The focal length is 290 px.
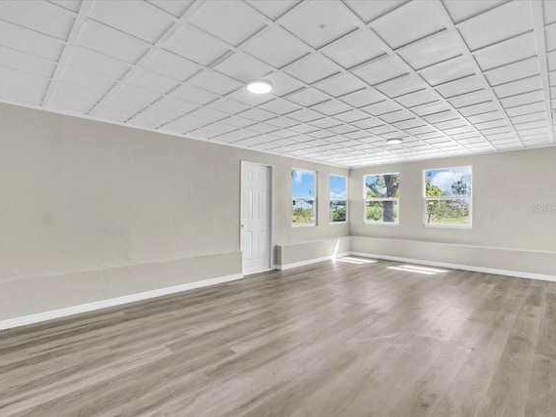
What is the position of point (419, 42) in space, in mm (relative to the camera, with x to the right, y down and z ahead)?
(1023, -1203, 2141)

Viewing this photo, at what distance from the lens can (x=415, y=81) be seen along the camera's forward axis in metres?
2.78

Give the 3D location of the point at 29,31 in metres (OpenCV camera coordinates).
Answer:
(-1.71, -1.22, 1.95)

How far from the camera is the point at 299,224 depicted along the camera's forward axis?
7.12 m

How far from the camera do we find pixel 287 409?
1924 mm

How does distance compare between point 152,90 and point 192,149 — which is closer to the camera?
point 152,90

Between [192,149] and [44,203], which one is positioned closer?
[44,203]

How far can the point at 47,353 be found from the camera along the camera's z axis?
2.63 meters

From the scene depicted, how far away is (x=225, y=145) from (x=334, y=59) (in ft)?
11.0

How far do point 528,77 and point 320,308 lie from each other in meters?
3.29

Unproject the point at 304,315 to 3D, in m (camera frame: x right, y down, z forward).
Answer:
(0.32, 1.34, 3.65)

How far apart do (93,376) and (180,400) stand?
2.75ft

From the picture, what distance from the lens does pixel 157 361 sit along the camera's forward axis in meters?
2.50

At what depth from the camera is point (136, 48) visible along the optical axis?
7.09 feet

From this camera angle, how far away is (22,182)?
3314 mm

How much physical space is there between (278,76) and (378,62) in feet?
2.82

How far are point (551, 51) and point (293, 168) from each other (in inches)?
194

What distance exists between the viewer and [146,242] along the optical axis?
14.3 feet

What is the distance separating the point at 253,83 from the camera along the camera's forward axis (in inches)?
107

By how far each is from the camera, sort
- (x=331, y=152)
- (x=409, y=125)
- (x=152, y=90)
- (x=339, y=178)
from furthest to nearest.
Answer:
(x=339, y=178) > (x=331, y=152) > (x=409, y=125) > (x=152, y=90)

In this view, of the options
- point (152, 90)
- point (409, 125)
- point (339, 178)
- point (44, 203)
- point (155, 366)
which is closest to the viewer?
point (155, 366)

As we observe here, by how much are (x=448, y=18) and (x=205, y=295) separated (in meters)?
4.26

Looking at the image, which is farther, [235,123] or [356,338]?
[235,123]
